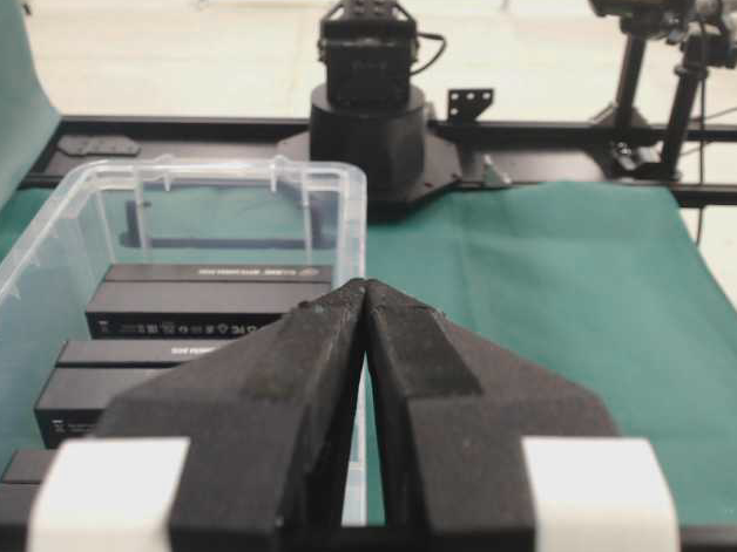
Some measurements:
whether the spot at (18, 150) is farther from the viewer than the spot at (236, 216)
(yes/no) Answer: yes
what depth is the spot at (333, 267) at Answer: It's about 0.489 meters away.
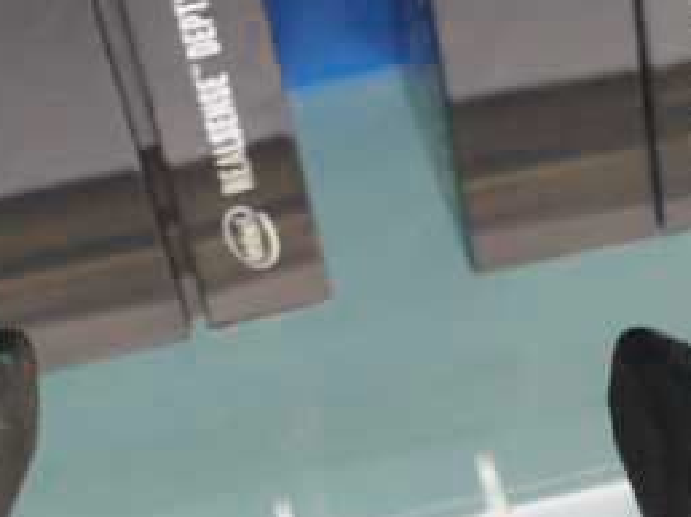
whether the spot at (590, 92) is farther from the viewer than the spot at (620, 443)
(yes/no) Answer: yes
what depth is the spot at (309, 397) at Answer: It's about 0.277 meters away.
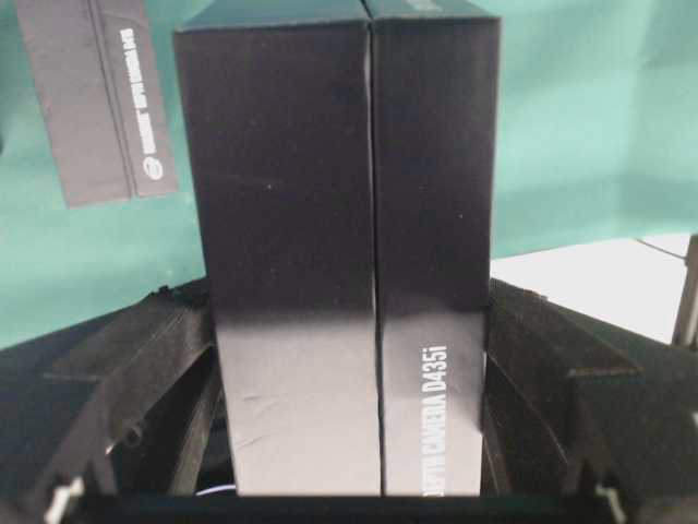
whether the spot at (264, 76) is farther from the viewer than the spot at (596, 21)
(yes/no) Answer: no
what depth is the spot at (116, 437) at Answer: It's about 0.102 meters away.
